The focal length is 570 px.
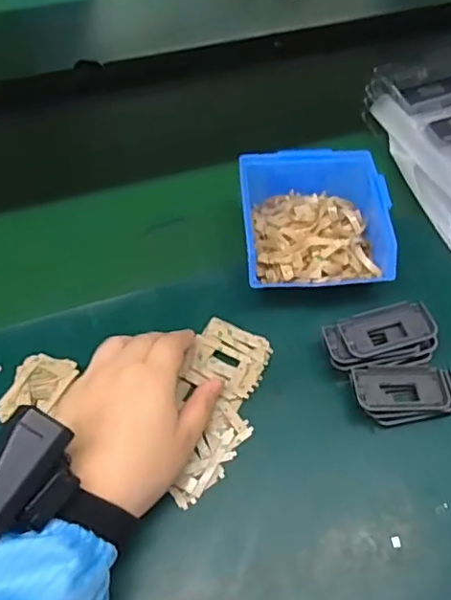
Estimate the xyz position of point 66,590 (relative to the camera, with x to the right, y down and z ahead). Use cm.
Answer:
(-8.0, 15.0, 30.0)

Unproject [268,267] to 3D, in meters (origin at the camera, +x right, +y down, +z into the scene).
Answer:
(0.038, -0.026, 0.469)

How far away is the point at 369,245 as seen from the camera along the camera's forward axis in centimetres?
49.7

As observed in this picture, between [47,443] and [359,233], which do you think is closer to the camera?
[47,443]

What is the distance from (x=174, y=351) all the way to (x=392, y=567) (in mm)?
209

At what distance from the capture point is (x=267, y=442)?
423 mm

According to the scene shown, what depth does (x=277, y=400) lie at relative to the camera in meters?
0.439

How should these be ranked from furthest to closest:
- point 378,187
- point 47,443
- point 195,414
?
point 378,187 → point 195,414 → point 47,443

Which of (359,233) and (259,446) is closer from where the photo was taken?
(259,446)

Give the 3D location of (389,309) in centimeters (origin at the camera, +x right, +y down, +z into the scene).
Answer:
(13.6, 0.9, 45.2)

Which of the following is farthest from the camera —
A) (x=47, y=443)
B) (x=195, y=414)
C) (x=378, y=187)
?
(x=378, y=187)

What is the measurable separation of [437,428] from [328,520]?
0.111 meters

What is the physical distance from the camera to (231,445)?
42.2 centimetres

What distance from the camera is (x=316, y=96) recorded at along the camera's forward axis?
2.279 feet

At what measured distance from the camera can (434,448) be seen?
1.363ft

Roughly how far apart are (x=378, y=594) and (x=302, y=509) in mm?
73

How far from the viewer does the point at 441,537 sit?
38.1cm

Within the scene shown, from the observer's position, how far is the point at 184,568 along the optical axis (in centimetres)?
38.4

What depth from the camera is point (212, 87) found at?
694 millimetres

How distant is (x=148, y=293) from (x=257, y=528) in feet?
0.707

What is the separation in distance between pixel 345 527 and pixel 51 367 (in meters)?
0.250

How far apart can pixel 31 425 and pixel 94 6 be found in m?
0.770
